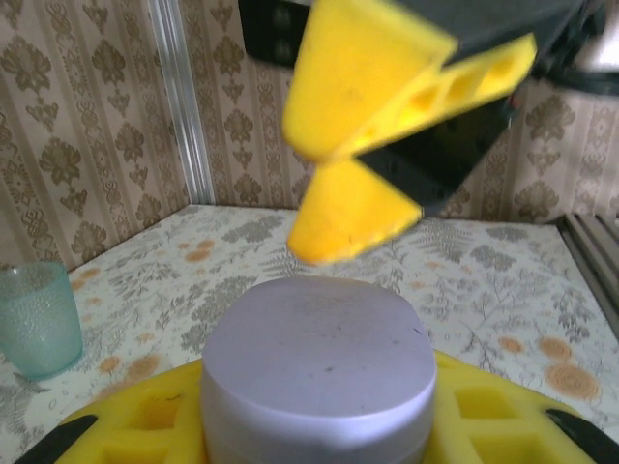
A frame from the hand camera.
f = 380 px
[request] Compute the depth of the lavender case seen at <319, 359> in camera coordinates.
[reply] I'd say 0.056m.
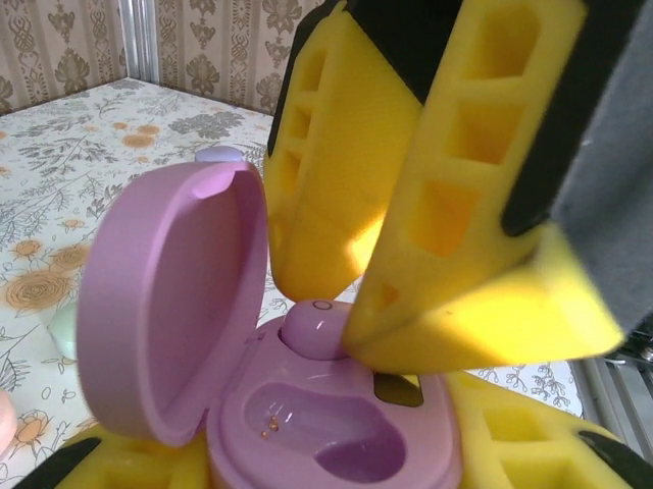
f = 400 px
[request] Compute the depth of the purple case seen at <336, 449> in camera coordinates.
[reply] I'd say 0.061m.
